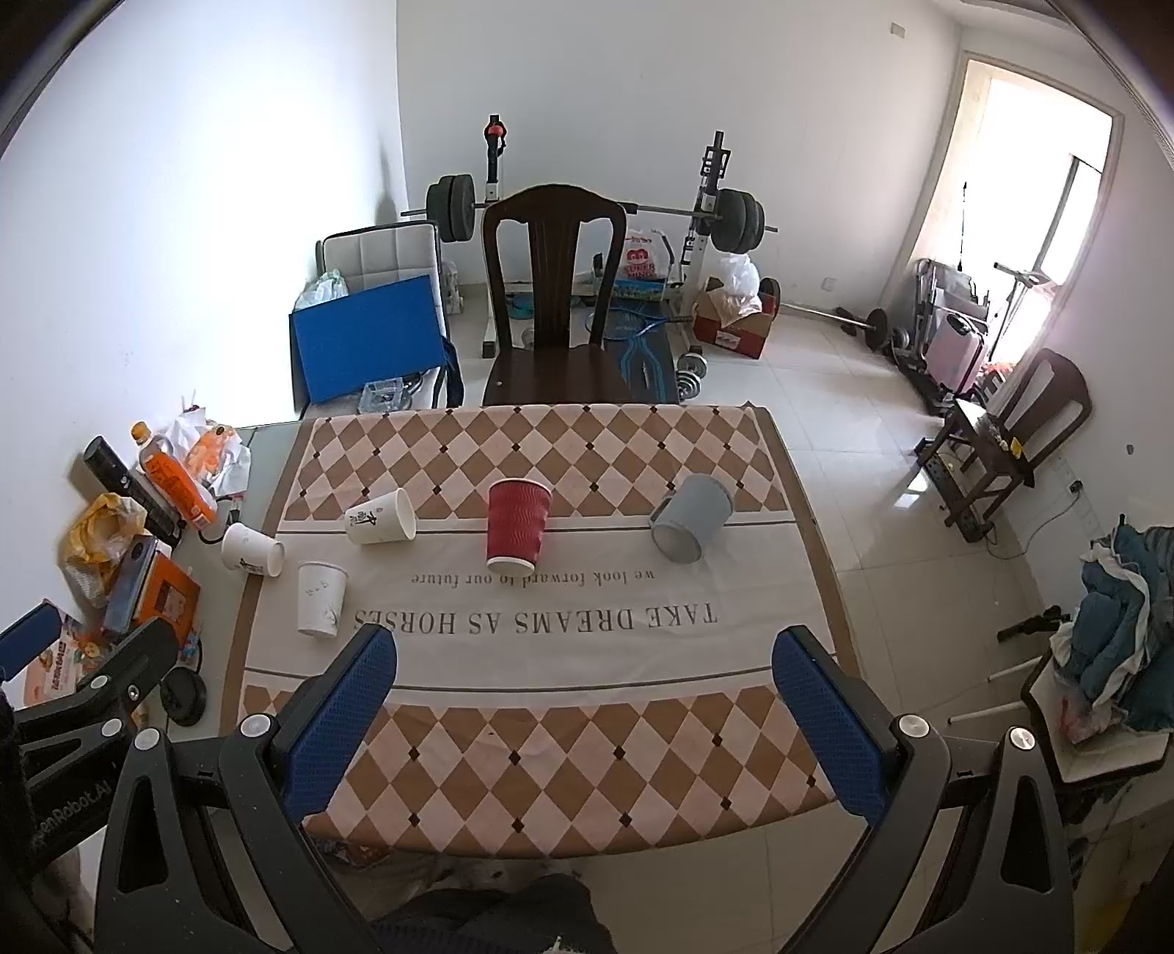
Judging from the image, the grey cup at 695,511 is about 125 mm long.
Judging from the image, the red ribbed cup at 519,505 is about 125 mm long.
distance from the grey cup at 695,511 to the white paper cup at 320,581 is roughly 498 mm
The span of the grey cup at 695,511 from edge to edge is 86 mm.
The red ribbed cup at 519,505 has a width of 72 mm.
